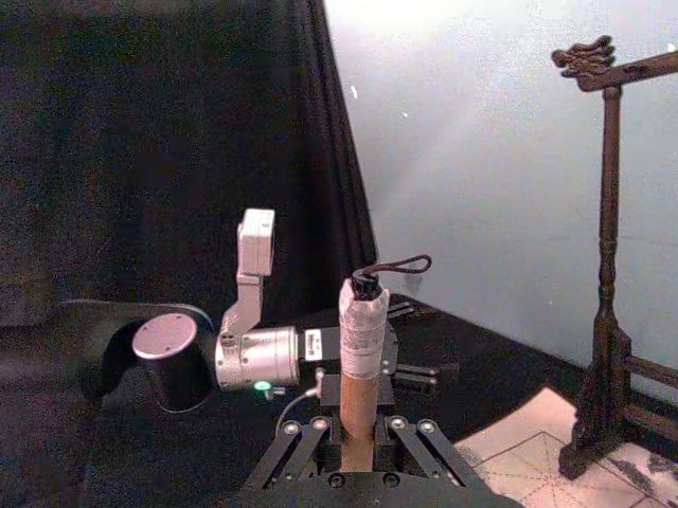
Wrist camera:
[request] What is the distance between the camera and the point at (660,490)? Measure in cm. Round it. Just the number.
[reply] 35
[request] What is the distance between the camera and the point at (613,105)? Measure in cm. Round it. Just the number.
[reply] 32
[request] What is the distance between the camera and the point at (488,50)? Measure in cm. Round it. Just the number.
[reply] 57
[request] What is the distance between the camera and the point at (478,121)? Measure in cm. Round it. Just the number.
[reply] 62
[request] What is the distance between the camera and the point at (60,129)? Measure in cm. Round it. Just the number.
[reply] 73
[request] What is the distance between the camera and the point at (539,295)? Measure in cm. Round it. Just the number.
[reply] 59
